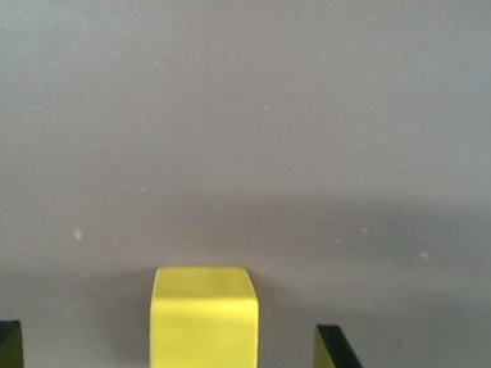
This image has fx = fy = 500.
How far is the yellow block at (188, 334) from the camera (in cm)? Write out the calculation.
Actual span ~ 4.9 cm
Endpoints: (150, 334), (258, 334)
Apparent span = 258 - 150 = 108 px
Depth = focal length * actual span / apparent span = 500 * 4.9 / 108 = 22.7 cm
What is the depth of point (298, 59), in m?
0.26
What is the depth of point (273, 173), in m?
0.27
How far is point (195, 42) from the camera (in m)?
0.26
